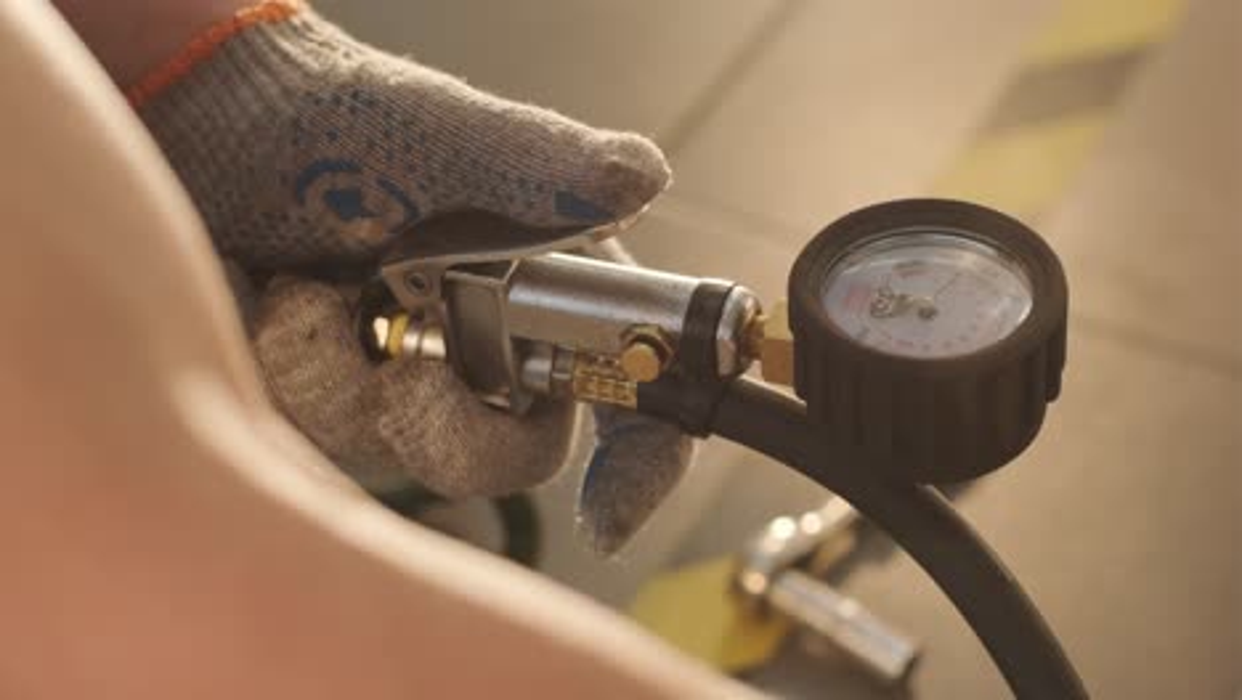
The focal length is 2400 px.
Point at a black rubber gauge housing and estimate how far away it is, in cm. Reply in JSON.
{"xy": [948, 377], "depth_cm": 58.5}
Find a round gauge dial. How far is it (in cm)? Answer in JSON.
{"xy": [927, 295], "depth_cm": 62.3}
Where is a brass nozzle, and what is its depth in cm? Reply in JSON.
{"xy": [776, 346], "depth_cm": 63.7}
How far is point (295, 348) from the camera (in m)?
0.70
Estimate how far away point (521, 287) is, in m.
0.67
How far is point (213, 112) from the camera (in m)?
0.71
